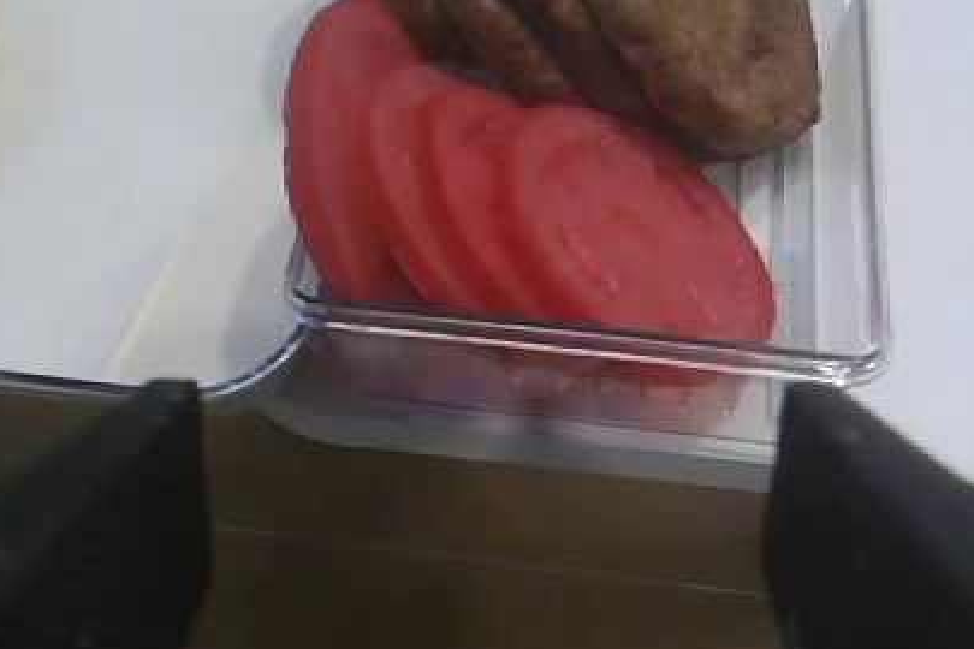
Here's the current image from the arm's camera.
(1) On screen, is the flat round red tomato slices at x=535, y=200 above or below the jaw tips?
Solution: above
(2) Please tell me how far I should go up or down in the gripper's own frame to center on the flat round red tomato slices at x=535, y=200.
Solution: 1.1 inches down
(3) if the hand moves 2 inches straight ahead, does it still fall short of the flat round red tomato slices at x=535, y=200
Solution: yes
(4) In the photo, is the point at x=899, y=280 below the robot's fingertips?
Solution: no
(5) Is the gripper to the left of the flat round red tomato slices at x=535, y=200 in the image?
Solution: yes
